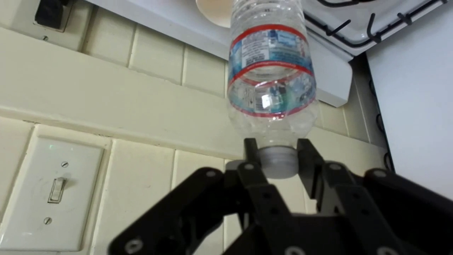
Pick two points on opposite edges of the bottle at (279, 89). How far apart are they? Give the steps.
Physical span ≈ 6.3 cm
Opposite edges: (228, 89), (315, 89)
Span in the image = 315 - 228 = 87 px
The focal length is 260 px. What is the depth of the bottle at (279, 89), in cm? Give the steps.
Depth = focal length * physical span / span in the image = 260 * 6.3 / 87 = 18.8 cm
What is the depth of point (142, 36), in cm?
41.5
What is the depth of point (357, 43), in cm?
57.8
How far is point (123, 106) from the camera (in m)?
0.342
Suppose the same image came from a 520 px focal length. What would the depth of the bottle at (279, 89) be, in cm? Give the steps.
Depth = focal length * physical span / span in the image = 520 * 6.3 / 87 = 37.7 cm
